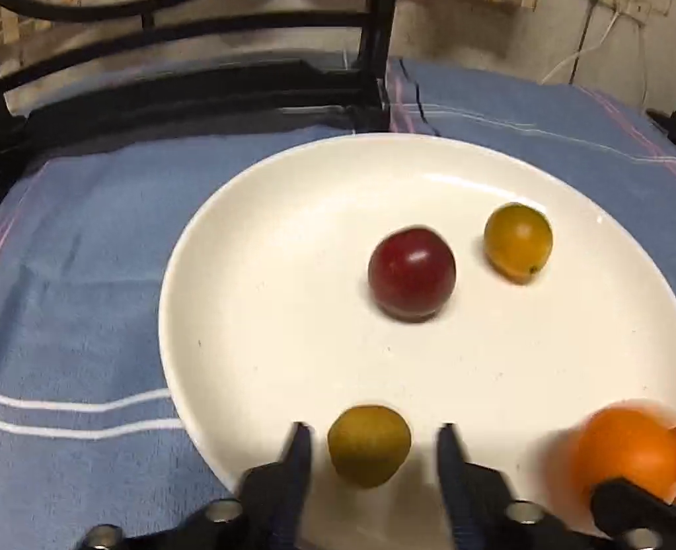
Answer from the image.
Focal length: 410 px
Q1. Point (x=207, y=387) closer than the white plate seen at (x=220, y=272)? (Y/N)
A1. Y

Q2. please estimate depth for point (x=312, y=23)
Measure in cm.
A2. 26.0

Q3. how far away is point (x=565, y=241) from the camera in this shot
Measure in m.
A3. 0.221

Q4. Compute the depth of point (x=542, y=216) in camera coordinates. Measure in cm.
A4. 19.3

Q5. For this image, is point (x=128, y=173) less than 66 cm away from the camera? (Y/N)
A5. Y

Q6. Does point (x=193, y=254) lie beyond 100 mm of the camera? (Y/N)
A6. Y

